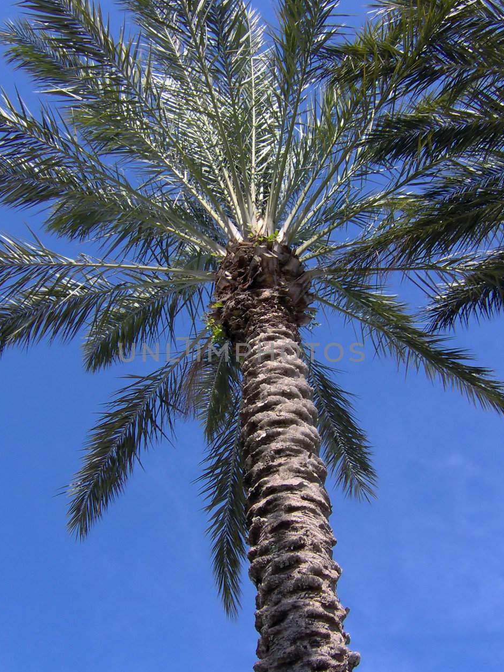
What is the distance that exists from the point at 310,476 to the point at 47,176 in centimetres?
449

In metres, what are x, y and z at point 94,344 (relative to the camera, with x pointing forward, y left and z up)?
(9.36, 2.04, -0.11)

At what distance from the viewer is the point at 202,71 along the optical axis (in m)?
7.81

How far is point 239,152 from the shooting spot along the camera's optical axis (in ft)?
26.1

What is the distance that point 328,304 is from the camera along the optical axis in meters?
8.49

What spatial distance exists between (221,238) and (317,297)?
166 centimetres

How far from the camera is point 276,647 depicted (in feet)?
13.8

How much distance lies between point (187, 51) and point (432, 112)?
271cm

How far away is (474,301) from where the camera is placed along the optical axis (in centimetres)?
837

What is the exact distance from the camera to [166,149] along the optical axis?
823cm

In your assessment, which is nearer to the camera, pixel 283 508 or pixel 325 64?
pixel 283 508

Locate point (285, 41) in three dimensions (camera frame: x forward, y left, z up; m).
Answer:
(7.36, -0.33, 2.96)

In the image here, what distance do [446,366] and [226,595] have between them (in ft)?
13.5

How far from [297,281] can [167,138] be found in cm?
254

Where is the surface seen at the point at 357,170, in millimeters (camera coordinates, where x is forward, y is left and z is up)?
(8041, -1158, 1824)

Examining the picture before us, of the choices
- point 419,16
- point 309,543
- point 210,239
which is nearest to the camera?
point 309,543

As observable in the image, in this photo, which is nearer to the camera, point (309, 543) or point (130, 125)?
point (309, 543)

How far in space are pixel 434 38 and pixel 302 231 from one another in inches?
99.1

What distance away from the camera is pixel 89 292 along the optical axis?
812cm

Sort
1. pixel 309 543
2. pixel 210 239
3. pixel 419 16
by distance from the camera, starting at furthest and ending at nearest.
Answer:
pixel 210 239, pixel 419 16, pixel 309 543

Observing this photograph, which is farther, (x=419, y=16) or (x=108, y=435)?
(x=108, y=435)

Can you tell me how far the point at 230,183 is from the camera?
848 cm

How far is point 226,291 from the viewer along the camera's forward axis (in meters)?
7.19
